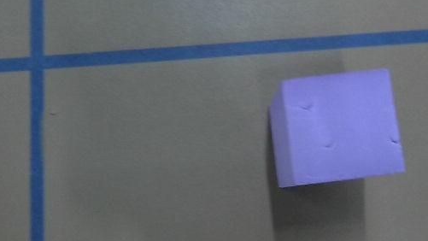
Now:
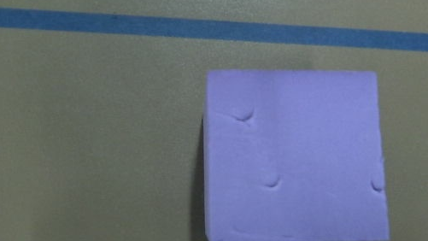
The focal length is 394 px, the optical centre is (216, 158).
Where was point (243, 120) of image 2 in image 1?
[307, 108]
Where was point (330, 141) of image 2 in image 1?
[362, 115]
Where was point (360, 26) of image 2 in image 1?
[374, 31]
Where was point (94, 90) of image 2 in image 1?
[193, 98]
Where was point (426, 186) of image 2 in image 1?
out of view
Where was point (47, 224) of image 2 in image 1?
[175, 191]
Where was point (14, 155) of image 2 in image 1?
[147, 148]
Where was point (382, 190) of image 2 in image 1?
[398, 141]
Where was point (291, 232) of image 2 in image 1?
[344, 173]
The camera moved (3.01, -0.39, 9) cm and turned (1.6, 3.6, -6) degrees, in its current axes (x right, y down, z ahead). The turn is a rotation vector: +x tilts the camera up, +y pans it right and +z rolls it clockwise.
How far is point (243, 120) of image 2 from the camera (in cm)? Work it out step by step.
Match in image 1: (307, 108)
Lens distortion: small
Corrected for the turn = (307, 108) rotated by (-1.6, -3.6, 6) degrees = (285, 128)
Disparity in x = 285 - 243 = 42 px
Pixels from centre = 285 - 216 = 69 px
Depth = (focal length · move right - pixels from centre · move ahead) / disparity = (394 · 3.01 - 69 · 9) / 42 = (1185.94 - 621) / 42 = 564.94 / 42 = 13.5 cm
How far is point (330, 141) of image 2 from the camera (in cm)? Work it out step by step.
Match in image 1: (362, 115)
Lens distortion: small
Corrected for the turn = (362, 115) rotated by (-1.6, -3.6, 6) degrees = (337, 141)
Disparity in x = 337 - 330 = 7 px, too small to triangulate
Depth by eye ≈ 13.8 cm
